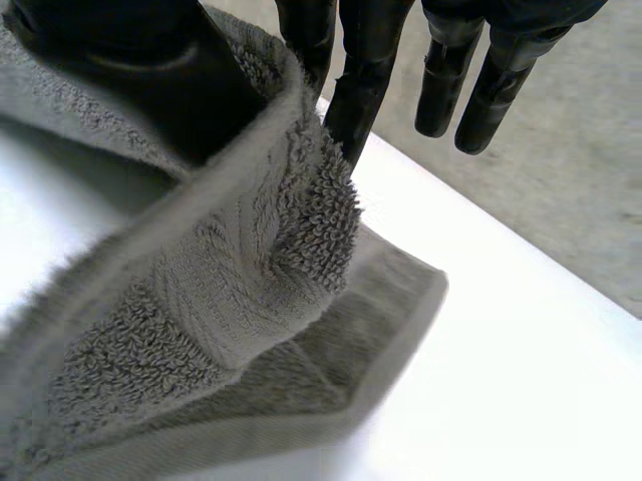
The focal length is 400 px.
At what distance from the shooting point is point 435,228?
1.726 feet

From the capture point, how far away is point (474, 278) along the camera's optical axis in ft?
1.555

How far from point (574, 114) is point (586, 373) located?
357 mm

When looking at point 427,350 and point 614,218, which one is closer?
point 427,350

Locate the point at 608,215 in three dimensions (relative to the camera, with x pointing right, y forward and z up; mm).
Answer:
(417, 561, 31)

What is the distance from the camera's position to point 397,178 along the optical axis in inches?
23.37

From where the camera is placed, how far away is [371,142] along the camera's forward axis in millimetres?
675

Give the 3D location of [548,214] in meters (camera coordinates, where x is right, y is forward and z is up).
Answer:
(0.354, 0.603, 0.034)

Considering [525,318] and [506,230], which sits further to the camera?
[506,230]

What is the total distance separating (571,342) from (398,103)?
1.492ft

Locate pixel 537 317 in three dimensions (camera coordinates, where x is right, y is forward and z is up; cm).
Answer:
(25.9, 46.3, -9.4)

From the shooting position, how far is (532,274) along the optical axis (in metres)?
0.539

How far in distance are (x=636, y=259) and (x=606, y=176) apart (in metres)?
0.125

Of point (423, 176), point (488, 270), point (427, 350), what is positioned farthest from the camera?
point (423, 176)

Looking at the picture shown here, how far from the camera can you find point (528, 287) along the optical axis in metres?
0.508

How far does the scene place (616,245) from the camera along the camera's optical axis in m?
0.564

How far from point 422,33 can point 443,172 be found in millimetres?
230

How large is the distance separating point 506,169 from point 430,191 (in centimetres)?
12.8

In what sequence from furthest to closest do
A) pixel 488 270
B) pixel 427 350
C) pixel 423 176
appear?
pixel 423 176 → pixel 488 270 → pixel 427 350

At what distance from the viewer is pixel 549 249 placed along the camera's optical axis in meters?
0.611

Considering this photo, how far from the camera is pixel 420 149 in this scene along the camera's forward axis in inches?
27.12

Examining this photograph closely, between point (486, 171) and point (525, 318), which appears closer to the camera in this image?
point (525, 318)
